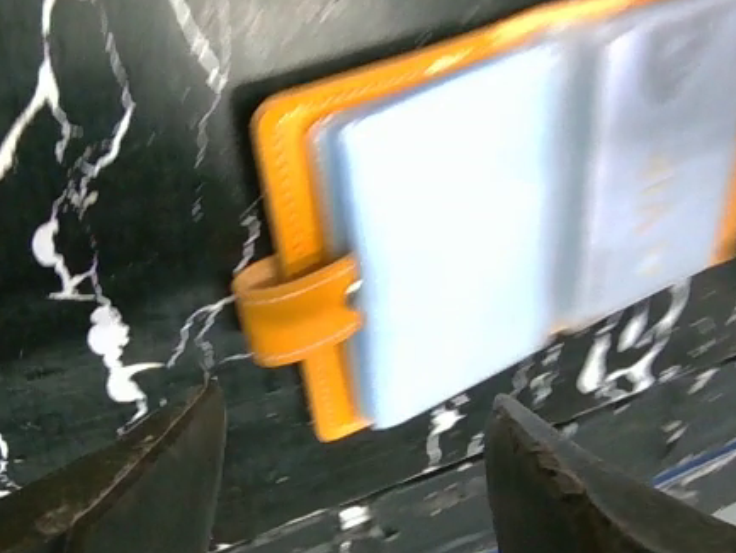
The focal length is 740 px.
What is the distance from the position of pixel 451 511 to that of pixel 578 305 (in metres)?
0.100

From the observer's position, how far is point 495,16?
6.69 inches

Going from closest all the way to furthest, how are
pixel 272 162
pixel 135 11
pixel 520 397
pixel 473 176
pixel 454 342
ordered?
1. pixel 135 11
2. pixel 272 162
3. pixel 473 176
4. pixel 454 342
5. pixel 520 397

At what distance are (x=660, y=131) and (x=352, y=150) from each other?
0.315ft

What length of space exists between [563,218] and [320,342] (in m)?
0.076

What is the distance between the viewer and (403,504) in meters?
0.258

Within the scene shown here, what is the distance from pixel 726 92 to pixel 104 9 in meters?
0.165

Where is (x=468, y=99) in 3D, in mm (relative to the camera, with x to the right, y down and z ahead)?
(22, -39, 166)

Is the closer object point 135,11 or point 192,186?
point 135,11

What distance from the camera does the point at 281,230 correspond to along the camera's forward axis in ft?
0.534

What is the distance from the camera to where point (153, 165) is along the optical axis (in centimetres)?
15.0

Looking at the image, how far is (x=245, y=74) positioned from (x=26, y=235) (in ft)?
0.177

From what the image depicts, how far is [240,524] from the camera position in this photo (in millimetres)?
222

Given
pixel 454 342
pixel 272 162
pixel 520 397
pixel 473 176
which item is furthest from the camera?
pixel 520 397

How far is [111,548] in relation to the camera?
84 mm

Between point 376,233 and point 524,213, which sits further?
point 524,213

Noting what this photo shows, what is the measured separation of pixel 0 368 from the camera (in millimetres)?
156

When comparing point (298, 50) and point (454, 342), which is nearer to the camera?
point (298, 50)

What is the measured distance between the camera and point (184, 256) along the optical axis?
163mm

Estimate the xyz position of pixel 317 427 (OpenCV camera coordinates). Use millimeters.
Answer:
(-14, 43, 206)

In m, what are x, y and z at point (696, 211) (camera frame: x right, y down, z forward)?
(0.102, -0.020, 0.229)

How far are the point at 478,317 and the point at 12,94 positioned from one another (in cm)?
12.6

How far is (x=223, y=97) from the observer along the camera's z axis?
150 mm
